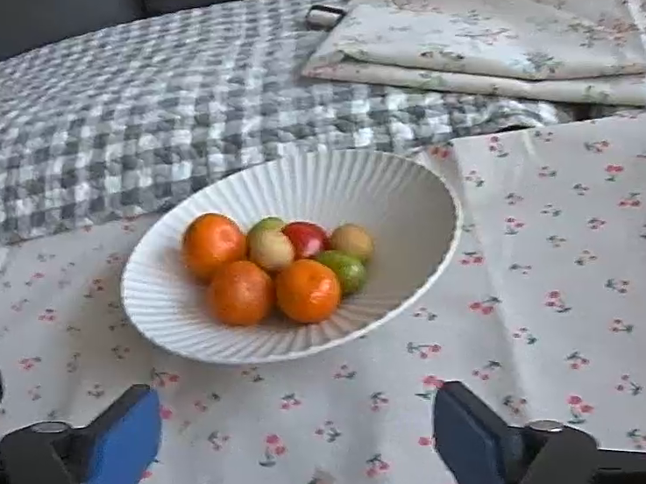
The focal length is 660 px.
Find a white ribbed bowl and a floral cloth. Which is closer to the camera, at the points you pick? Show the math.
White ribbed bowl: at (407, 208), depth ≈ 42.4 cm
Floral cloth: at (552, 22), depth ≈ 56.4 cm
Compare the depths: 42.4 < 56.4
Closer to the camera: white ribbed bowl
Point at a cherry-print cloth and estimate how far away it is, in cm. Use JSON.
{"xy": [630, 288], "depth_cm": 34.2}
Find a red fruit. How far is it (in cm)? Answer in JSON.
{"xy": [308, 239], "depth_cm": 41.1}
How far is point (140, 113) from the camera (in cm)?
58.7
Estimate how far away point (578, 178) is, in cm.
43.5
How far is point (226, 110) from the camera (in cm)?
57.0
